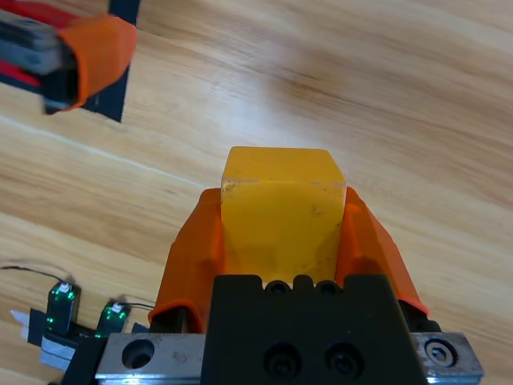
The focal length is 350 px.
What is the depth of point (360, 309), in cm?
7.6
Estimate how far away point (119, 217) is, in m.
0.290
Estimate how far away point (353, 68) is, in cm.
22.1
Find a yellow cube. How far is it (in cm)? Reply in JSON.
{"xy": [284, 195], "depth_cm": 12.2}
